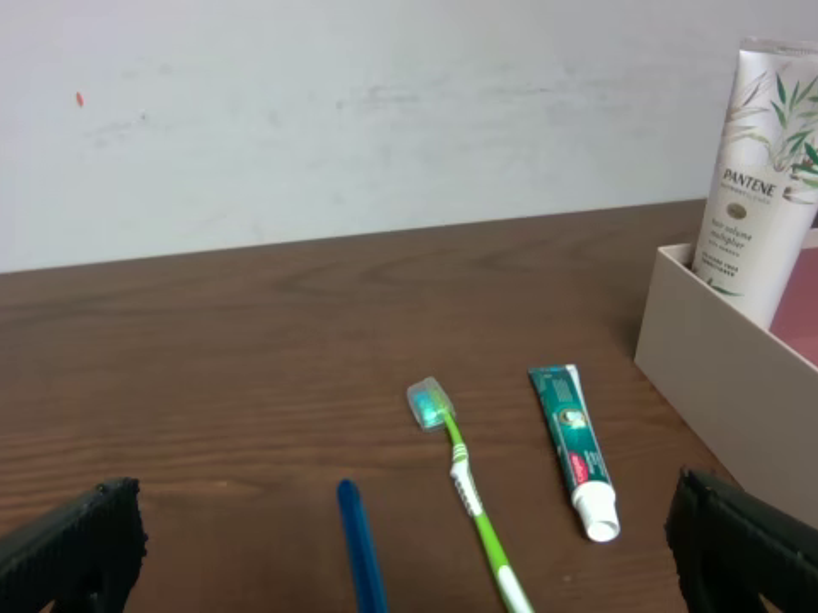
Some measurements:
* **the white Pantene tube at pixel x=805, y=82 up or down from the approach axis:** up
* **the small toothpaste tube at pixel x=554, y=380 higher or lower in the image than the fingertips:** higher
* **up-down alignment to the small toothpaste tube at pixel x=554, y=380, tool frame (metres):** down: 0.13
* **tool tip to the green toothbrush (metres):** 0.27
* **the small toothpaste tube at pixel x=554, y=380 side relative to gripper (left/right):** right
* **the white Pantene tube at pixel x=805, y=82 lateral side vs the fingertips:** right
